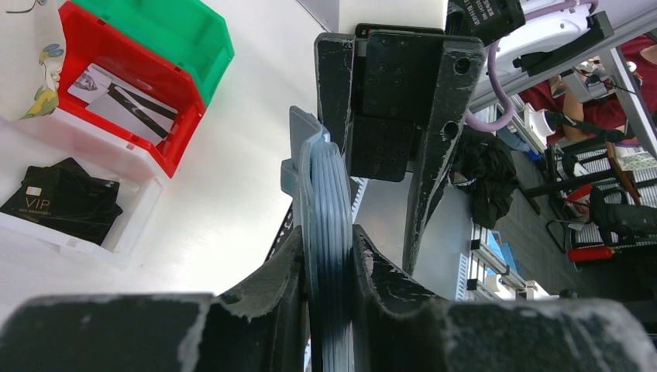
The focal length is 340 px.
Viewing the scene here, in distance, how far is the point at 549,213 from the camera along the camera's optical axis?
12.560 feet

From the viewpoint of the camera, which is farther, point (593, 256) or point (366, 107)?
point (593, 256)

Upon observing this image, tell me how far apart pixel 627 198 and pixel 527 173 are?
2.999 feet

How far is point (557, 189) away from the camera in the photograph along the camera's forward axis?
138.38 inches

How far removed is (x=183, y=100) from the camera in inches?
18.11

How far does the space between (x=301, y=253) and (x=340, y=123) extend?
96mm

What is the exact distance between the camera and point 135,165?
38.0cm

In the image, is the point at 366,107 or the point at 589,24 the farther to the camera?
the point at 589,24

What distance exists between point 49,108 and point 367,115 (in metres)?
0.26

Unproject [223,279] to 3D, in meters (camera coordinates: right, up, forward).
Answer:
(-0.152, -0.128, 0.461)

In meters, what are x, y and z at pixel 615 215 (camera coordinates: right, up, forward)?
(2.826, -0.281, 3.319)

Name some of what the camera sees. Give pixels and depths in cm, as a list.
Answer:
- card holder (324, 194): 10.9 cm

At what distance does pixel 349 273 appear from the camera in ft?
0.35

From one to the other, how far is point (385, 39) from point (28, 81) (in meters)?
0.23

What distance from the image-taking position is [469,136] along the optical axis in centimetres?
89.2

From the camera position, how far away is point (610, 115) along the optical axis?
51.51 inches

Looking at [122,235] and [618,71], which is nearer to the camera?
[122,235]

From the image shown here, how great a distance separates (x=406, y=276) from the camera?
0.09m
